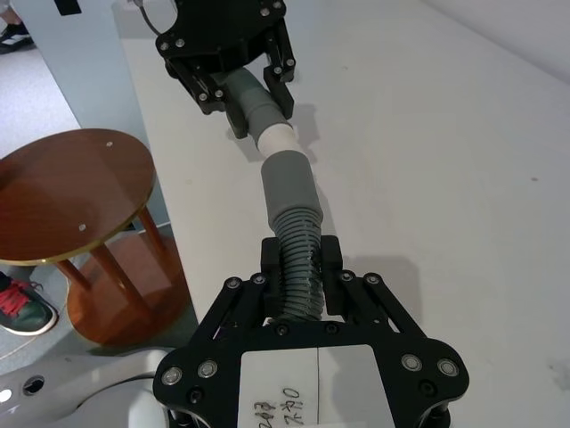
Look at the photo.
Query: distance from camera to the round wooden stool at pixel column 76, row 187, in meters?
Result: 0.729
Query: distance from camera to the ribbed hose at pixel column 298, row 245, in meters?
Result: 0.171
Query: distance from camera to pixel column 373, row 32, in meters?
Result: 0.488
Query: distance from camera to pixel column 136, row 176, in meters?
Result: 0.730
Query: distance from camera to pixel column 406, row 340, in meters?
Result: 0.117
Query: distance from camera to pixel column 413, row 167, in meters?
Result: 0.331
